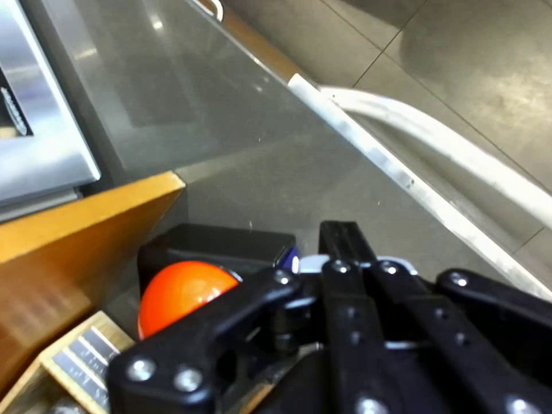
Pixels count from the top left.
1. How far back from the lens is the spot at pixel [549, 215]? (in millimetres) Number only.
383
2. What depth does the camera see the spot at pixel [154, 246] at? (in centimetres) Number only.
31.7
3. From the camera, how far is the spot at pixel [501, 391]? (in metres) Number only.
0.073
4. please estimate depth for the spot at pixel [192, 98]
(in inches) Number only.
13.9
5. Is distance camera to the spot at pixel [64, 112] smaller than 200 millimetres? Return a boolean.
false
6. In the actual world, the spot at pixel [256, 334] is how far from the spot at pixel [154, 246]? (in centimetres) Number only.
21.4
